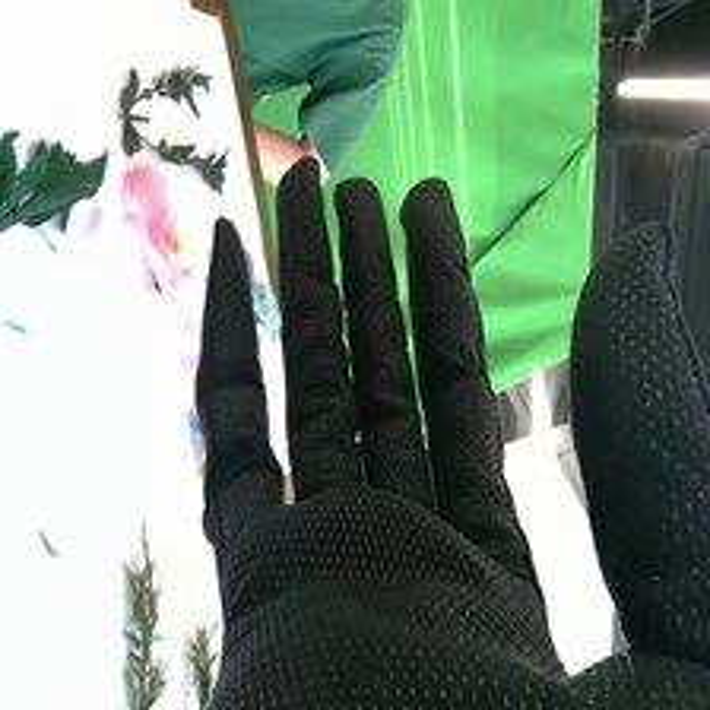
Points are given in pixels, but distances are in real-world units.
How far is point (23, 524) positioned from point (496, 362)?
181.3cm

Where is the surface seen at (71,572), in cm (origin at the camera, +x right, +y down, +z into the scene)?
(-12.3, 5.3, 15.2)

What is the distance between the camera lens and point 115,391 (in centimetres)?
18.9

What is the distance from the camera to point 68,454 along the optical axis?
15.8 cm

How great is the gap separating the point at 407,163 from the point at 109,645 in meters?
1.53

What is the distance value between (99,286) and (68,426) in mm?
47

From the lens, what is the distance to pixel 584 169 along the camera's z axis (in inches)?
63.50

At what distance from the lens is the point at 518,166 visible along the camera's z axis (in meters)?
1.59

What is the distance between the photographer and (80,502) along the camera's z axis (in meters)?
0.16

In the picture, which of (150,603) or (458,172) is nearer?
(150,603)

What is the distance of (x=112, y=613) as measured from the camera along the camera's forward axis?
6.70 inches

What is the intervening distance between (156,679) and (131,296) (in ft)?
0.40

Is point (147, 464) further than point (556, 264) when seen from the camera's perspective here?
No

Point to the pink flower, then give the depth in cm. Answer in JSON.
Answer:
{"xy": [150, 220], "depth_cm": 23.3}

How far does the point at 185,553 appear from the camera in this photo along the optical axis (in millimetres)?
231

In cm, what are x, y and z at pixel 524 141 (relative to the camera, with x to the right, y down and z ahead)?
(72.9, -52.2, 156.4)

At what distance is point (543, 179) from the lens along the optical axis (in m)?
1.60
